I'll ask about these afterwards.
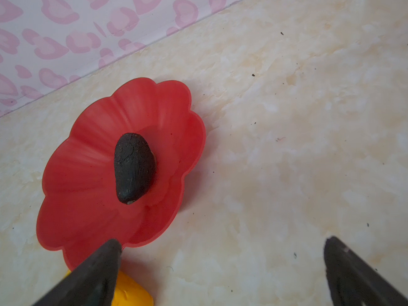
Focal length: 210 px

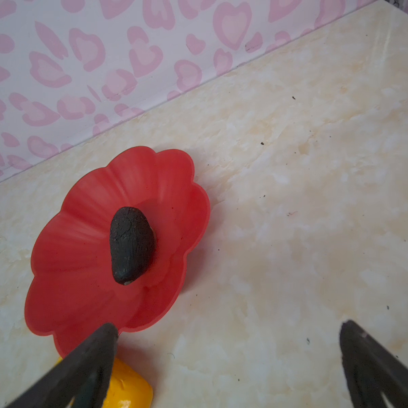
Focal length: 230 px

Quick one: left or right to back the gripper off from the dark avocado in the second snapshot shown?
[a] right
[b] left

[a]

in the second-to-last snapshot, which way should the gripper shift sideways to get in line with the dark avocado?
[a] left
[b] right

[a]

